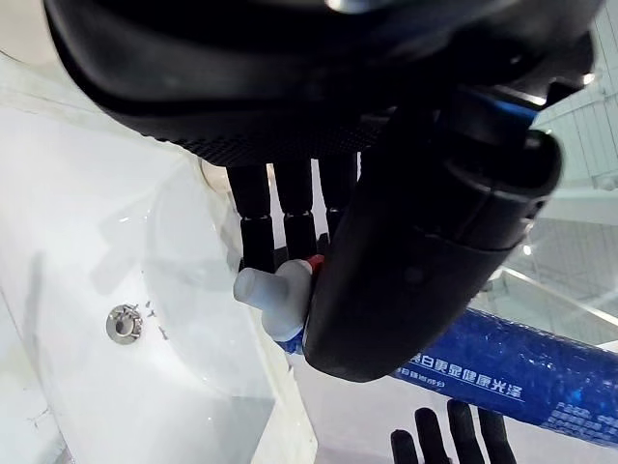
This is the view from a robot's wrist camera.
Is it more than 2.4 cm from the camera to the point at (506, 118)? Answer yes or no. yes
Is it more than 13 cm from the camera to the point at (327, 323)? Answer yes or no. no
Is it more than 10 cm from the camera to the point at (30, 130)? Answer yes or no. yes
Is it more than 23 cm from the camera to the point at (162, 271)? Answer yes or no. yes
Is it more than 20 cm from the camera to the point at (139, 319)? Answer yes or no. yes
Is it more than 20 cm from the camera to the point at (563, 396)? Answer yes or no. no
